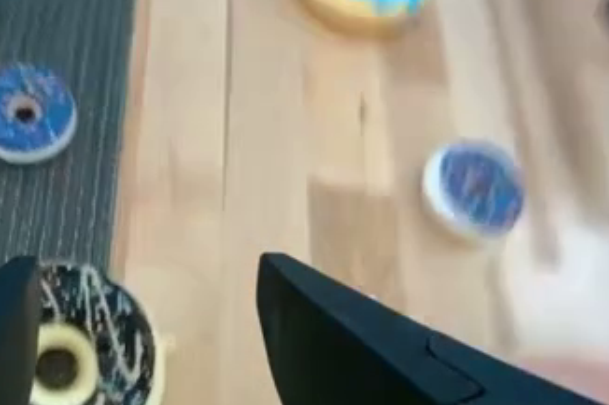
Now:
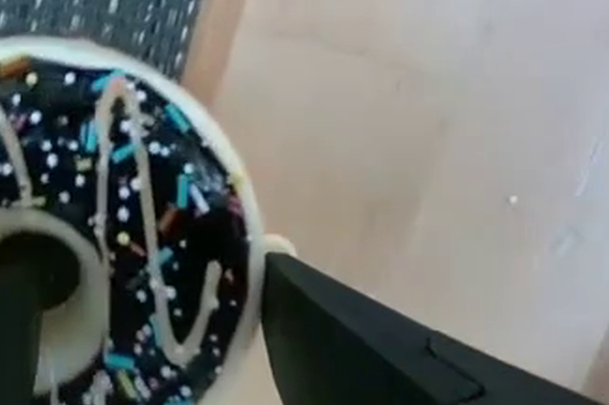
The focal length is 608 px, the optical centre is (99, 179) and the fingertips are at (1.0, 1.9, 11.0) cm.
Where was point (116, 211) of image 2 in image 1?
[95, 316]
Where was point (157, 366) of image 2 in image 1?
[123, 385]
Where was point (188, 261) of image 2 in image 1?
[127, 332]
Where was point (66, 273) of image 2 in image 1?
[70, 369]
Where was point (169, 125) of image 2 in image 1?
[107, 282]
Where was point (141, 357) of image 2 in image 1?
[115, 382]
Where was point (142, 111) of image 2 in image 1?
[98, 278]
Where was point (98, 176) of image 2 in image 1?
[85, 302]
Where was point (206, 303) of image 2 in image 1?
[138, 351]
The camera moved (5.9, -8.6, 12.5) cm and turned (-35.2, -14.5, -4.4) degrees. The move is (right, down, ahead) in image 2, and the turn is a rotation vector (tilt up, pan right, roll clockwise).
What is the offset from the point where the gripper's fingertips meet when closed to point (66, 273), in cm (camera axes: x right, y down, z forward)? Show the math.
In image 1: (70, 369)
Lens distortion: small
Without the rotation = (70, 369) rotated by (35.2, 14.5, 4.4) degrees = (231, -15)
Parallax in y = -15 - 273 = -288 px
Pixels from centre = -15 - 179 = -194 px
Depth = (focal length * move down - pixels from centre * move ahead) / parallax = (608 * (-8.6) - (-194) * 12.5) / (-288) = (-5228.8 - (-2425)) / (-288) = -2803.8 / (-288) = 9.7 cm
Right of the camera = (x - centre x) * depth / focal length = (66 - 99) * 9.7 / 608 = -0.5 cm
Down from the camera = (y - centre y) * depth / focal length = (273 - 179) * 9.7 / 608 = 1.5 cm
Offset = (right, down, depth) - fingertips = (-0.5, 1.5, 9.7) - (1.0, 1.9, 11.0) = (-1.5, -0.4, -1.3) cm
Between the fingers? yes
